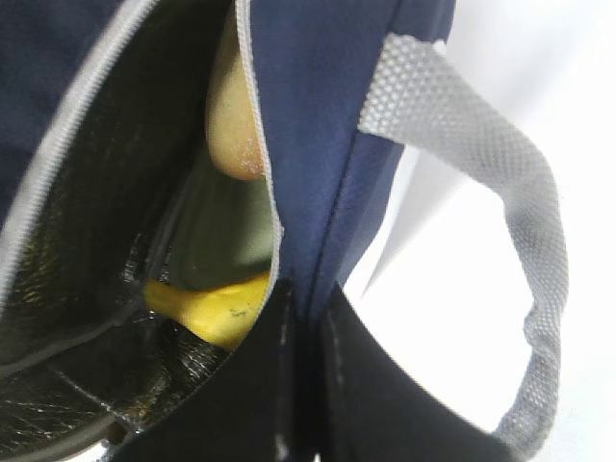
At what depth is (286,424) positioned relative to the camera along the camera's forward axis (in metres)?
0.064

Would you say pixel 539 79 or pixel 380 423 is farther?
pixel 539 79

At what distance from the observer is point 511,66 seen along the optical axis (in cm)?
32.5

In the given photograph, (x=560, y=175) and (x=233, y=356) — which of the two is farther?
(x=560, y=175)

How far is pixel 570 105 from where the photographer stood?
1.062 ft

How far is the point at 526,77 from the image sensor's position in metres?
0.326

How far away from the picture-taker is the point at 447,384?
1.076 feet

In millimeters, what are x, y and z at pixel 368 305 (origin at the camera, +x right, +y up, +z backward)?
(41, -66, -335)

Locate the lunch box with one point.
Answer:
(227, 237)

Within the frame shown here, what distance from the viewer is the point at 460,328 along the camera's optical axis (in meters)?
0.328

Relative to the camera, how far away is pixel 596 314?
315 mm

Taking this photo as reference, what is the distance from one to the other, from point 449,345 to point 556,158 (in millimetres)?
147

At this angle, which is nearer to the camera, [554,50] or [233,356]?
[233,356]

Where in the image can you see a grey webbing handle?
(500, 193)

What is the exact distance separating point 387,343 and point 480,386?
0.068 m

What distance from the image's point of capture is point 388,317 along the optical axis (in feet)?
1.096

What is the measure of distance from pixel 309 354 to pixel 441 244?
243 mm

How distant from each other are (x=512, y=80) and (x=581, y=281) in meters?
0.143

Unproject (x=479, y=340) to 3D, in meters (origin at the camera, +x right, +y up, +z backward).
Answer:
(0.116, -0.087, -0.326)
